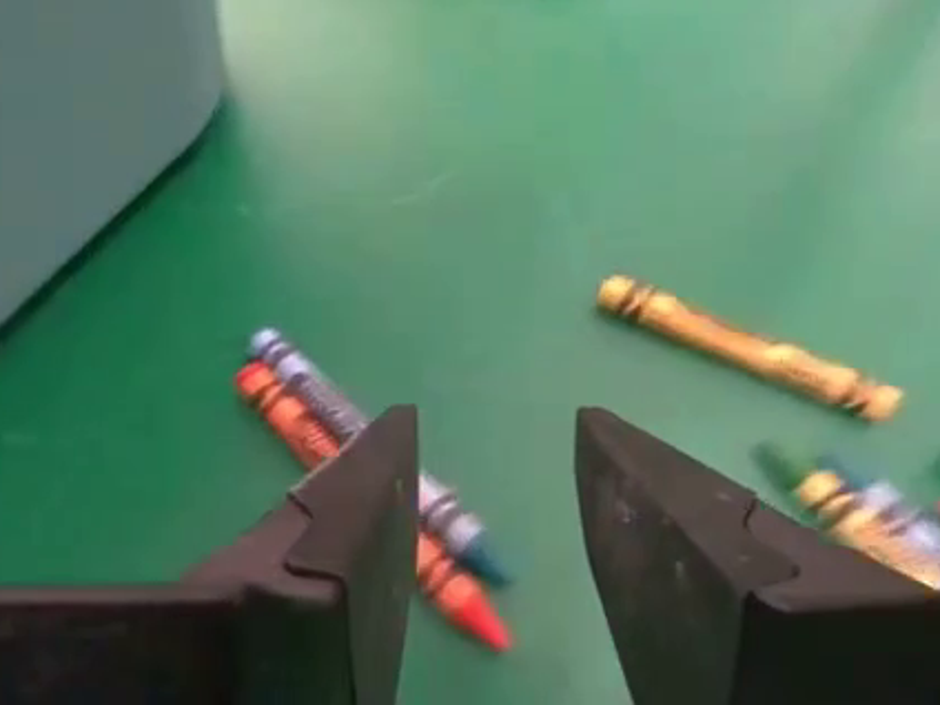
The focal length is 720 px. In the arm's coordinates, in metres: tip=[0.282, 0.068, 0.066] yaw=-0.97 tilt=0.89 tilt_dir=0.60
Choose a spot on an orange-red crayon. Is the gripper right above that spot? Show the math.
Orange-red crayon: at (455, 593)
Going straight down, the gripper lands at: (477, 542)
Gap right in the image ≈ -0.004 m
Gap up in the image ≈ -0.012 m
Image right, in the arm's axes = (cos(yaw), sin(yaw)) = (cos(-0.97), sin(-0.97)) = (0.565, -0.825)
Image up, in the arm's axes = (-sin(yaw), cos(yaw)) = (0.825, 0.565)
Move = gap right × image right + gap up × image up = -0.004 × (0.565, -0.825) + (-0.012) × (0.825, 0.565) = (-0.012, -0.003) m
Target = tip + move = (0.282, 0.068) + (-0.012, -0.003) = (0.270, 0.065) m
Length of the move = √((-0.012)² + (-0.003)²) = 0.012 m
Lined up (within 0.02 m)? 0.012 < 0.02, so yes
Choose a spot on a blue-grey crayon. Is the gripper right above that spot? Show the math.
Blue-grey crayon: at (444, 517)
Going straight down, the gripper lands at: (477, 542)
Gap right in the image ≈ -0.007 m
Gap up in the image ≈ 0.005 m
Image right, in the arm's axes = (cos(yaw), sin(yaw)) = (cos(-0.97), sin(-0.97)) = (0.565, -0.825)
Image up, in the arm's axes = (-sin(yaw), cos(yaw)) = (0.825, 0.565)
Move = gap right × image right + gap up × image up = -0.007 × (0.565, -0.825) + 0.005 × (0.825, 0.565) = (0.000, 0.009) m
Target = tip + move = (0.282, 0.068) + (0.000, 0.009) = (0.282, 0.077) m
Length of the move = √(0.000² + 0.009²) = 0.009 m
Lined up (within 0.02 m)? 0.009 < 0.02, so yes
